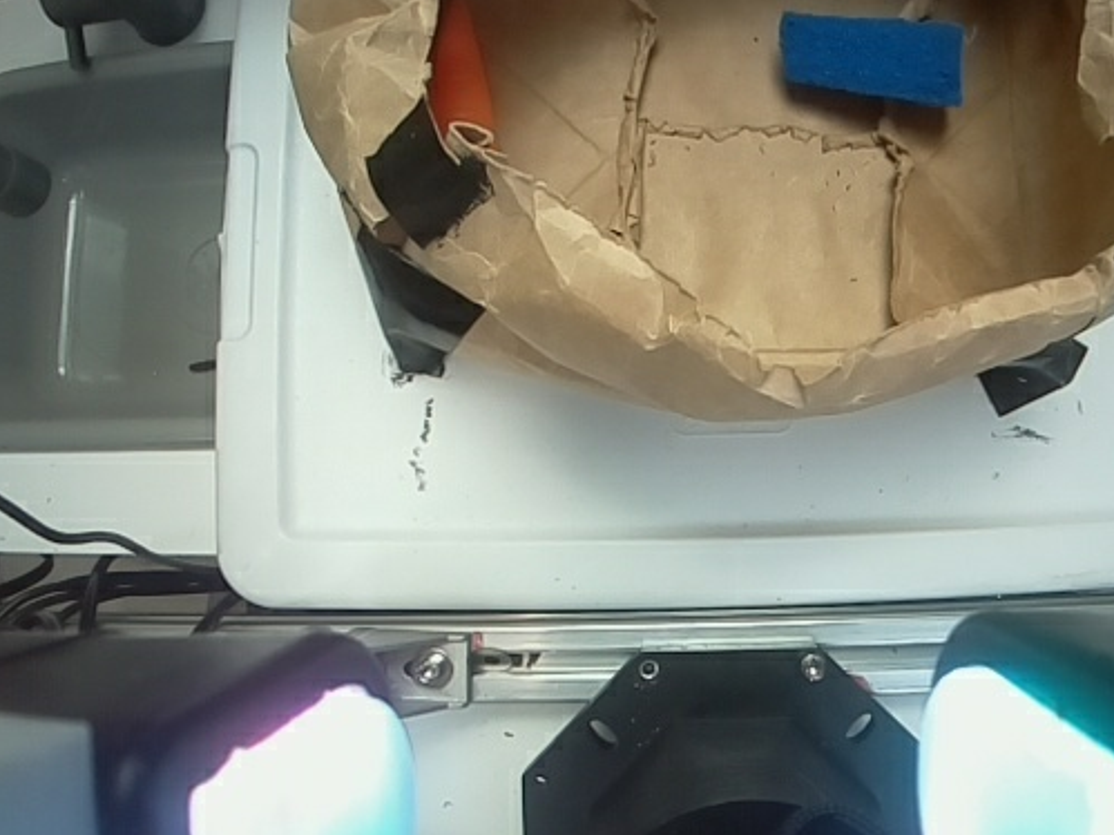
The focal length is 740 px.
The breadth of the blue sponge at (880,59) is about 1.1 inches.
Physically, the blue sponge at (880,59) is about 2.6 inches in length.
